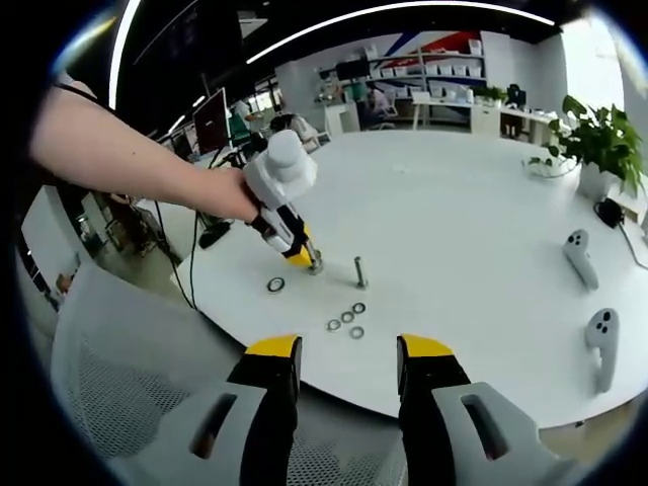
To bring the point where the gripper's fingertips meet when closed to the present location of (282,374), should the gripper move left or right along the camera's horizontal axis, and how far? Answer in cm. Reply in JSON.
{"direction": "left", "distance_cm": 3.4}

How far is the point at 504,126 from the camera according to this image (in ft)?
8.29

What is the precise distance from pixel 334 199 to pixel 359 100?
4310 mm

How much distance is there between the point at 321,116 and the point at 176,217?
2606mm

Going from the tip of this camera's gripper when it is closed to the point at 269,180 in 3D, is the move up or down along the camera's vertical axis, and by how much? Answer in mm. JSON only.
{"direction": "up", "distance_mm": 123}

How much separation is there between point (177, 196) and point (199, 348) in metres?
0.26

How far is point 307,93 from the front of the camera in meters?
4.32

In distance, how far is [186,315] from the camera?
32.7 centimetres

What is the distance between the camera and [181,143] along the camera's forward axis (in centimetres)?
368.3

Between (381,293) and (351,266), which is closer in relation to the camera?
(381,293)

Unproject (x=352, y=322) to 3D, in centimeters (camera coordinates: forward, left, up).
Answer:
(28.2, -1.8, -10.8)

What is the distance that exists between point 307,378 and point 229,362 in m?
0.13

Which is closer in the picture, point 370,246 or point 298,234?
point 298,234

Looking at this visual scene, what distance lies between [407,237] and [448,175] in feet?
1.01

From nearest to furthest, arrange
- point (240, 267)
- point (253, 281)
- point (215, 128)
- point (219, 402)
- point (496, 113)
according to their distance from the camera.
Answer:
point (219, 402) < point (253, 281) < point (240, 267) < point (215, 128) < point (496, 113)

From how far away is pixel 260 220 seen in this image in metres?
0.25

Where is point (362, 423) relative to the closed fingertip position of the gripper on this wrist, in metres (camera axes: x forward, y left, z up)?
(0.047, -0.014, -0.144)

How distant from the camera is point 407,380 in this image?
7.4 cm

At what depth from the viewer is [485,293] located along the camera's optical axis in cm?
26.0

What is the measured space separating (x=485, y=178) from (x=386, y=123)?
4401 millimetres

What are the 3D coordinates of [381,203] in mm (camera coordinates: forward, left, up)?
(495, -97, 97)

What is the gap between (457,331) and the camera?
23.2 cm

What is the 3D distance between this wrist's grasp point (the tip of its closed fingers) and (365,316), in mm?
167

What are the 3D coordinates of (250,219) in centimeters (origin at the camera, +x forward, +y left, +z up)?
(24.7, 11.0, 3.0)

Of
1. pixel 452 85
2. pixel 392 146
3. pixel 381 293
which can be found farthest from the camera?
pixel 452 85

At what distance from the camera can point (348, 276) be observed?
1.140ft

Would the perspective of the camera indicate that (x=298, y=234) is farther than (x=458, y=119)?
No
